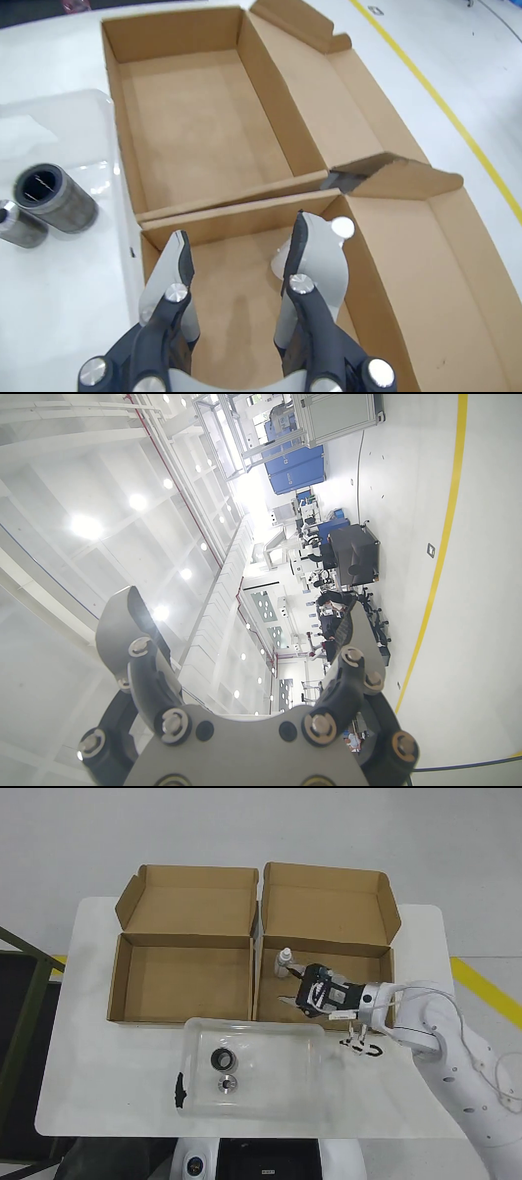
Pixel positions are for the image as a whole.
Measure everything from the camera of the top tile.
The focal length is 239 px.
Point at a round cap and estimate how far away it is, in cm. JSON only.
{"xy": [342, 228], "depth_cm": 16.0}
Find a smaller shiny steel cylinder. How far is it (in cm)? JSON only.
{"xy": [13, 224], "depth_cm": 22.5}
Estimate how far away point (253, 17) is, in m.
0.36
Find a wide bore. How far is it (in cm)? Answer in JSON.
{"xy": [55, 198], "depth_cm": 21.7}
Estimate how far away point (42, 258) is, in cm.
26.6
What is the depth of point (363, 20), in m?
1.68
